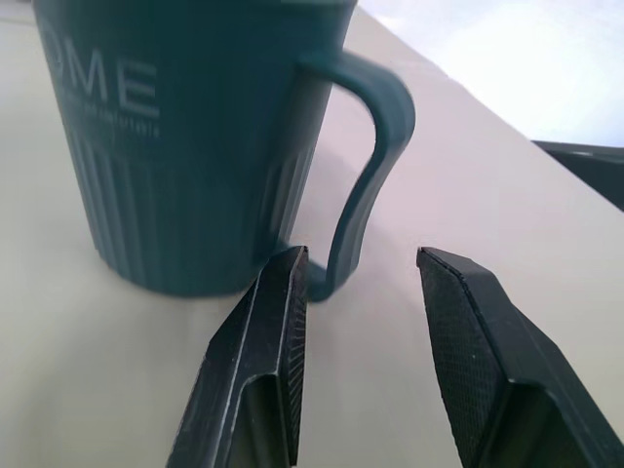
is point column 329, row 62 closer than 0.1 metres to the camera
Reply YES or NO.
YES
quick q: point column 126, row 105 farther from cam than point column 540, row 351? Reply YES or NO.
YES
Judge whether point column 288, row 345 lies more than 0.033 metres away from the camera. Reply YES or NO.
YES
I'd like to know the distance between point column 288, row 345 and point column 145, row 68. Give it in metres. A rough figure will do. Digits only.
0.06
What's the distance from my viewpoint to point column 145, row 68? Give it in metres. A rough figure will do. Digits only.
0.08
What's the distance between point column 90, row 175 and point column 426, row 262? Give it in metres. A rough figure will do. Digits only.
0.09
